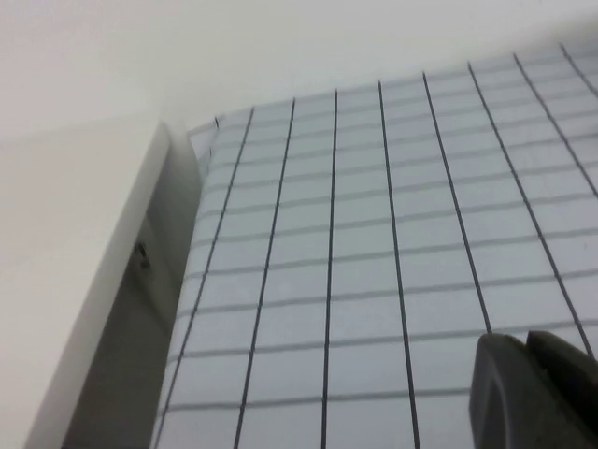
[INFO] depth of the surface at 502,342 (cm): 10.7
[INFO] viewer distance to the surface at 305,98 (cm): 63.3
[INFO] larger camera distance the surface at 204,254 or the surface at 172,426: surface at 204,254
